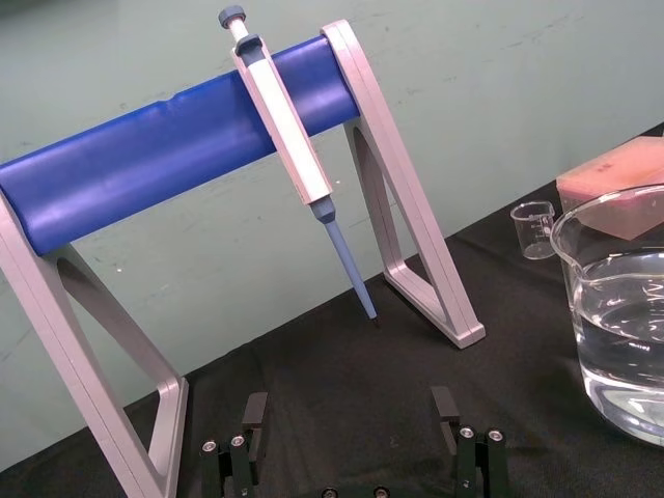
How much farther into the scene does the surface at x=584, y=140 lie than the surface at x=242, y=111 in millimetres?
554 mm.
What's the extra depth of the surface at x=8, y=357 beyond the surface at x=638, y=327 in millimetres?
449 mm.
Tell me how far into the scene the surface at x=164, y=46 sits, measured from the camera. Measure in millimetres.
545 mm.
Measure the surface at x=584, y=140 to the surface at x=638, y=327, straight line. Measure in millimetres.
795 mm.
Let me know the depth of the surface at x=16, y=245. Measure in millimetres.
257 mm.
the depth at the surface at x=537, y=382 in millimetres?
268 mm.
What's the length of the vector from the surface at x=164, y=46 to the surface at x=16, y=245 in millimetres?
396 mm.
